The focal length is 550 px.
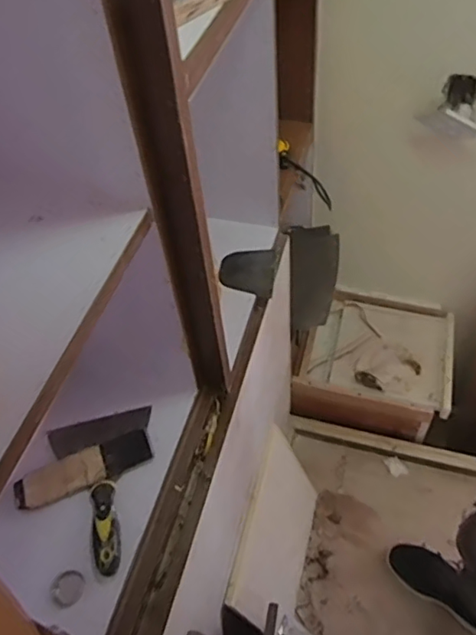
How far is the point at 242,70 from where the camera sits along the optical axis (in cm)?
94.7

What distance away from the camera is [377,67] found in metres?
1.081

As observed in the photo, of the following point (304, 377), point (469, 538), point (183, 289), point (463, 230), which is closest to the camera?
point (183, 289)

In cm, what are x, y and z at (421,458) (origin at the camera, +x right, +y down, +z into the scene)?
(49.9, 37.5, 153.6)

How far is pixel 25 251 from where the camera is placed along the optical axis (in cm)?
53.1

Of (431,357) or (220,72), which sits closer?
(220,72)

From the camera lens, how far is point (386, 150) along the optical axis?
1225 mm

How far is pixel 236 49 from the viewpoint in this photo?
0.935 metres

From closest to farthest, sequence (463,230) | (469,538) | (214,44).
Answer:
(214,44)
(469,538)
(463,230)

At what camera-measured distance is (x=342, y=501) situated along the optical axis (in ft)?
4.869

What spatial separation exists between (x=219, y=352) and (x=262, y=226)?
331 mm

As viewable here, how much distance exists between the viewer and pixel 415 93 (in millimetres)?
1103

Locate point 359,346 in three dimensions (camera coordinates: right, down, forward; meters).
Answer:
(0.345, 0.077, 1.571)

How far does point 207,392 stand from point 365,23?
0.771 metres

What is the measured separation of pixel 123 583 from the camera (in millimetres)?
685

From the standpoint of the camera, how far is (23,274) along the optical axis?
529 millimetres

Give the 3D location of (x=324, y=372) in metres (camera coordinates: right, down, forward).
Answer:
(0.234, 0.143, 1.506)

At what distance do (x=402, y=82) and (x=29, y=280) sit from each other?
2.963 ft

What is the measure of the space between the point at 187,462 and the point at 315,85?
31.94 inches

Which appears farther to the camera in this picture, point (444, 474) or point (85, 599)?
point (444, 474)

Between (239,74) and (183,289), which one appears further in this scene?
(239,74)

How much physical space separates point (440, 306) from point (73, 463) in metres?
1.145

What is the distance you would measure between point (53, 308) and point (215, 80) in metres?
0.607
